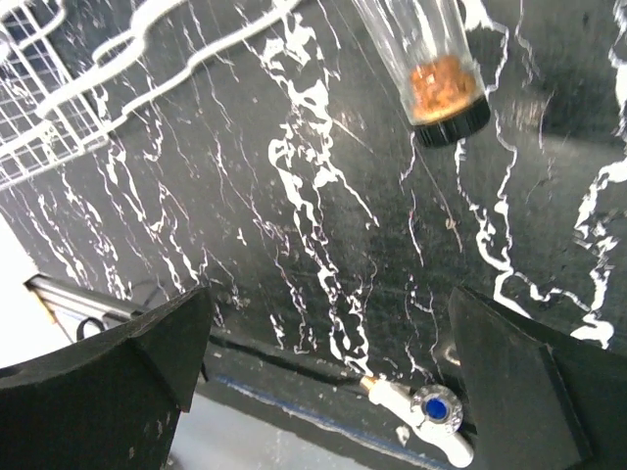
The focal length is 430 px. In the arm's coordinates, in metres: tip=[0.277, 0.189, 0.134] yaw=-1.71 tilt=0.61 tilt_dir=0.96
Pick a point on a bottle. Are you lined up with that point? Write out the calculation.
Bottle: at (413, 26)
Where the gripper would land if lowered vertically: (445, 167)
Gap right in the image ≈ -0.001 m
Gap up in the image ≈ 0.078 m
Image right, in the arm's axes = (cos(yaw), sin(yaw)) = (cos(-1.71), sin(-1.71)) = (-0.139, -0.990)
Image up, in the arm's axes = (-sin(yaw), cos(yaw)) = (0.990, -0.139)
Move = gap right × image right + gap up × image up = -0.001 × (-0.139, -0.990) + 0.078 × (0.990, -0.139) = (0.077, -0.010) m
Target = tip + move = (0.277, 0.189) + (0.077, -0.010) = (0.354, 0.179) m
Distance to move = √(0.077² + (-0.010)²) = 0.078 m
Lined up (within 0.02 m)? 0.078 ≥ 0.02, so no
